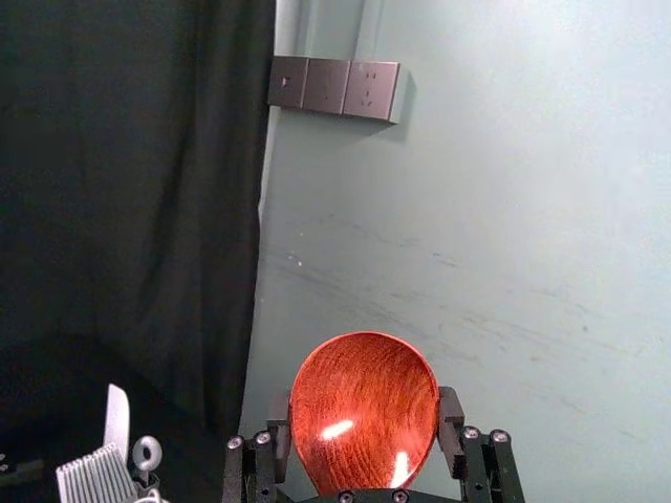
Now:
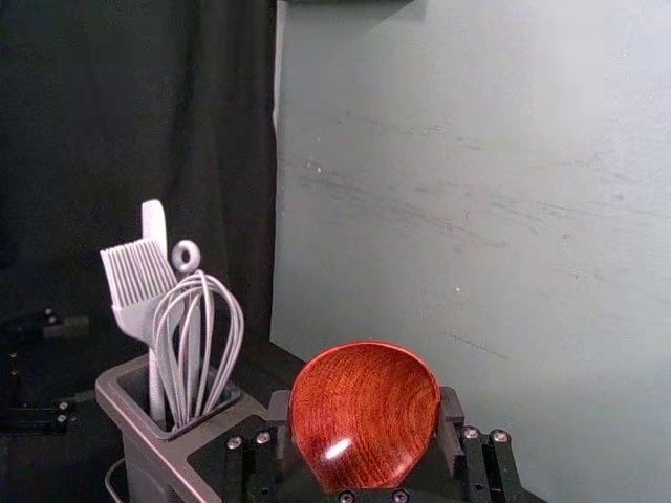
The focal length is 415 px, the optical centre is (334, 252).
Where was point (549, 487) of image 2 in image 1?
out of view
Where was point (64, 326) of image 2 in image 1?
[16, 474]
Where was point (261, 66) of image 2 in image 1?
[251, 162]
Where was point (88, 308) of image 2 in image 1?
[50, 408]
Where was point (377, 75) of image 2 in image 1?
[361, 185]
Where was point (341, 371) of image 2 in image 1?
moved
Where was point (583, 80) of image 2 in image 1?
[549, 217]
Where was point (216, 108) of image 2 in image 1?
[204, 199]
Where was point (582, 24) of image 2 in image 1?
[547, 169]
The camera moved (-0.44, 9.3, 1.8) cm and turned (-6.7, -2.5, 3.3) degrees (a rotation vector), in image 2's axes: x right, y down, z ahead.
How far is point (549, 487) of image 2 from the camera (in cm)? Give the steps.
In image 1: out of view, so can't triangulate
Depth by eye ≈ 70.2 cm
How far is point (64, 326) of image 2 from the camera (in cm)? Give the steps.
In image 1: (16, 474)
Lens distortion: small
Without the rotation = (16, 474) rotated by (6.7, 2.5, -3.3) degrees = (70, 425)
Shift in y = 425 − 326 = 99 px
Pixels from centre = 425 − 252 = 173 px
Depth = (focal length × move down − pixels from centre × move ahead) / shift = (415 × 9.3 − 173 × 1.8) / 99 = (3859.5 − 311.4) / 99 = 3548.1 / 99 = 35.8 cm
